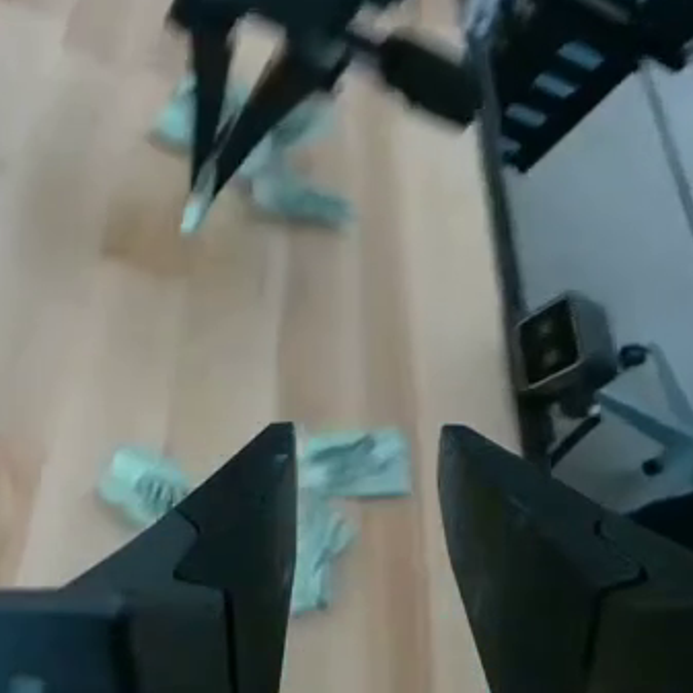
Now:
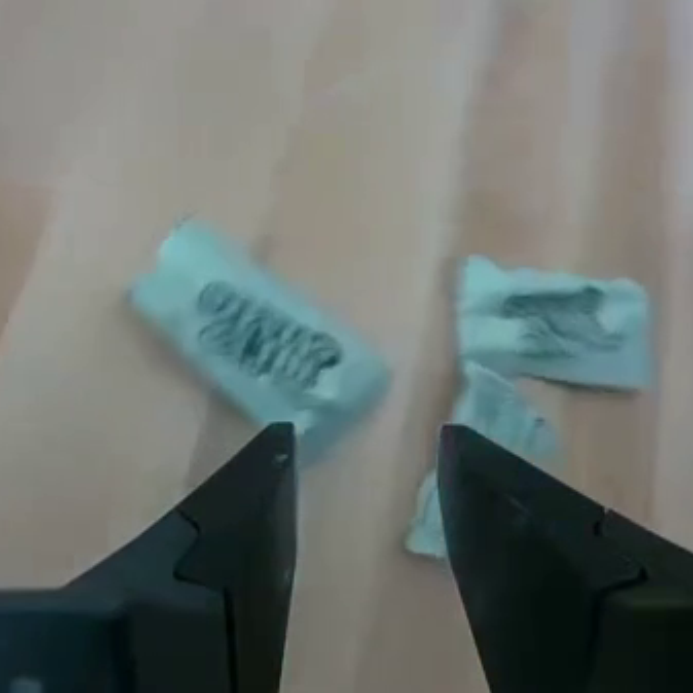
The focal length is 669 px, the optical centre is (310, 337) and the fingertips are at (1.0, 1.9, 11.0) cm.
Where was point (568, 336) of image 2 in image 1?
[356, 468]
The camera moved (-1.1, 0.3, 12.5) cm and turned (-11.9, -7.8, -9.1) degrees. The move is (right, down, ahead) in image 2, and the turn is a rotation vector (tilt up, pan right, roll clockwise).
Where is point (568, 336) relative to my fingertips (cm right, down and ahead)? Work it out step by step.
Match in image 1: (356, 468)
Lens distortion: small
With the camera's turn undone = (356, 468) rotated by (11.9, 7.8, 9.1) degrees = (437, 342)
Disparity in x = 437 - 568 = -131 px
Pixels from centre = 437 - 310 = 127 px
Depth = (focal length * move right - pixels from centre * move ahead) / disparity = (669 * (-1.1) - 127 * 12.5) / (-131) = (-735.9 - 1587.5) / (-131) = -2323.4 / (-131) = 17.7 cm
Right of the camera = (x - centre x) * depth / focal length = (568 - 310) * 17.7 / 669 = 6.8 cm
Down from the camera = (y - centre y) * depth / focal length = (336 - 337) * 17.7 / 669 = 0.0 cm
From the fingertips = (right, down, depth) - fingertips = (6.8, 0.0, 17.7) - (1.0, 1.9, 11.0) = (5.8, -1.9, 6.7) cm
Between the fingers? no
